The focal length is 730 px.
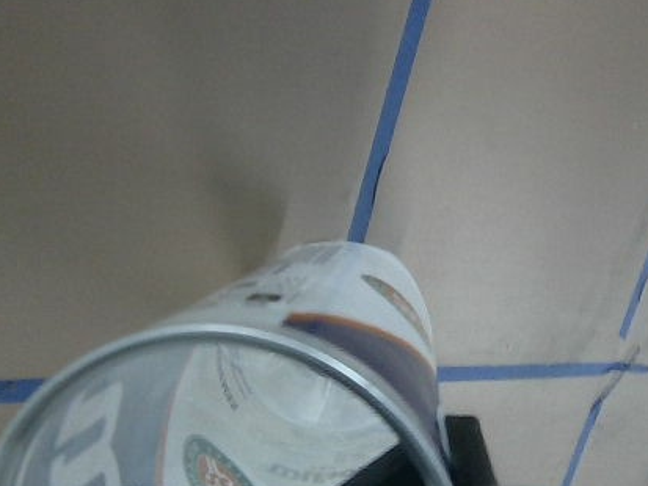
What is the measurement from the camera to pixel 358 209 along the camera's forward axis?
0.332m

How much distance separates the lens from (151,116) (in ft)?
0.884

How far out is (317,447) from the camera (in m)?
0.245

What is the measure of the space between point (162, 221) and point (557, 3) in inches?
8.33

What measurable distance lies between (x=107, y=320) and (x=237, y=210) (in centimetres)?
6.6

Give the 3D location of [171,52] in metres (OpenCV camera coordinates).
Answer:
(-0.053, -0.066, 0.265)

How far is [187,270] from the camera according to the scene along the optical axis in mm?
299

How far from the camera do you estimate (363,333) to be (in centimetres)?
15.7

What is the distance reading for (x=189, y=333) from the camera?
0.149m

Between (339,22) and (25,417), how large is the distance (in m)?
0.191

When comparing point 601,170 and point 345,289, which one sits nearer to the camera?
point 345,289

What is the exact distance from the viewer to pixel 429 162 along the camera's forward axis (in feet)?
1.125

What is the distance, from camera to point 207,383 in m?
0.215

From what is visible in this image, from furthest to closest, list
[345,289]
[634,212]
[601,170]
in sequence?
[634,212], [601,170], [345,289]

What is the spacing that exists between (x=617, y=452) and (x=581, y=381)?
0.106 m

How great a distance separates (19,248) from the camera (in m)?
0.263

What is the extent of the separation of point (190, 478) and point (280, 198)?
13.2cm

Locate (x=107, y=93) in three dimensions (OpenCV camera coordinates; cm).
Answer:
(-7.3, -5.1, 25.9)

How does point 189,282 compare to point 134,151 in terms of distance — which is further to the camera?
point 189,282

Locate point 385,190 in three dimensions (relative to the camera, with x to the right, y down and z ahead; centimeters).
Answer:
(2.8, -2.4, 33.5)

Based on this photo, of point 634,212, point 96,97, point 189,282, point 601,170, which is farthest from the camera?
point 634,212

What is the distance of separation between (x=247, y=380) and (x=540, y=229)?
0.232 meters

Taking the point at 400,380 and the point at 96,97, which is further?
the point at 96,97
